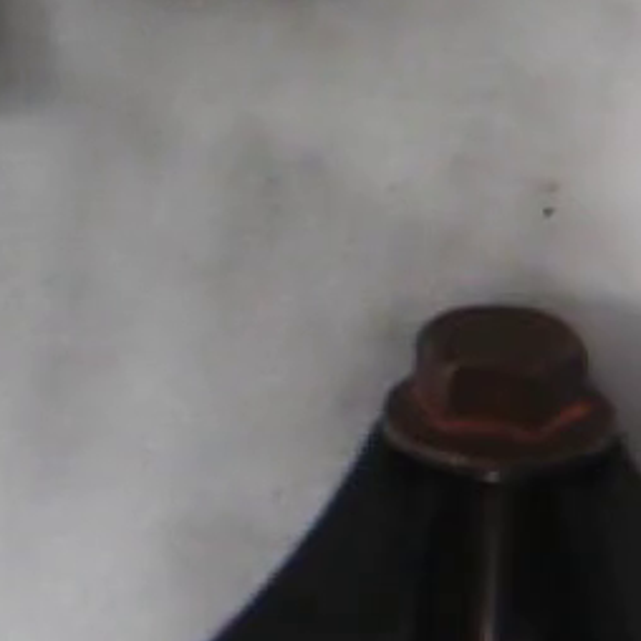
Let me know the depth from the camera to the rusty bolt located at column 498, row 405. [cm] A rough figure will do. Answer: Maybe 11 cm.
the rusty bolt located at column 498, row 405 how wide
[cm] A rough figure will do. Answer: Looks like 2 cm.
